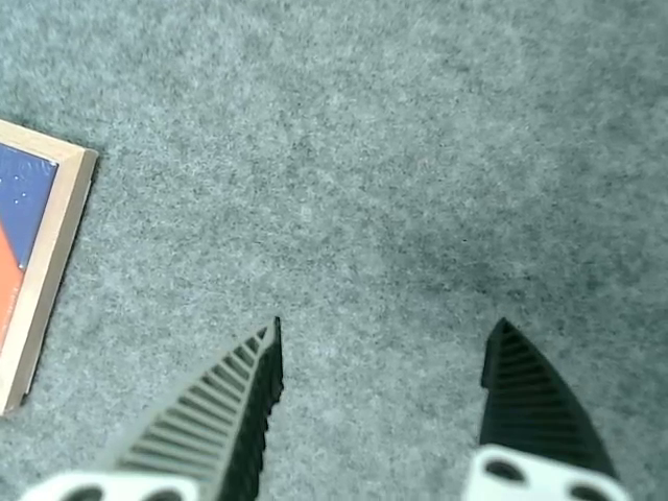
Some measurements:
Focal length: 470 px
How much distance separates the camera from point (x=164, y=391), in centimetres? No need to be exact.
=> 18 cm
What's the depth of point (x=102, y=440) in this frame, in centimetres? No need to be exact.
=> 19 cm
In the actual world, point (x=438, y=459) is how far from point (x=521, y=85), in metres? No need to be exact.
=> 0.13 m
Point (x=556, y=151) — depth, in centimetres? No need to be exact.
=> 16 cm
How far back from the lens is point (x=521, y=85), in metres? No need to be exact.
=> 0.16 m
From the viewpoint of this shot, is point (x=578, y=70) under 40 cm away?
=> yes
